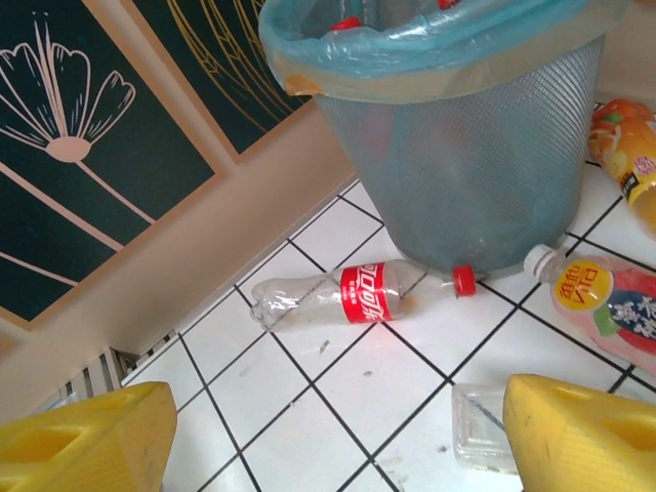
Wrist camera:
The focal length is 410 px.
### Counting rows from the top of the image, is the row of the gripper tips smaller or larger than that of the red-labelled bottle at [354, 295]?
The row number is larger for the gripper tips.

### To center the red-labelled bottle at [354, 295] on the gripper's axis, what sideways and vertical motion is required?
Move 2.3 cm right and 15.0 cm down.

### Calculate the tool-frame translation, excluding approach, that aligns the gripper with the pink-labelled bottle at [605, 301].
Shift 20.9 cm right and 9.9 cm down.

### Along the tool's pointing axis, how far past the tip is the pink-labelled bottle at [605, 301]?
18.9 cm forward.

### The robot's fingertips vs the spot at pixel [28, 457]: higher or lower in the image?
In the image, the robot's fingertips appear higher than the spot at pixel [28, 457].

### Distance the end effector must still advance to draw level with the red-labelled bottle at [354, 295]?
27.6 cm ahead.

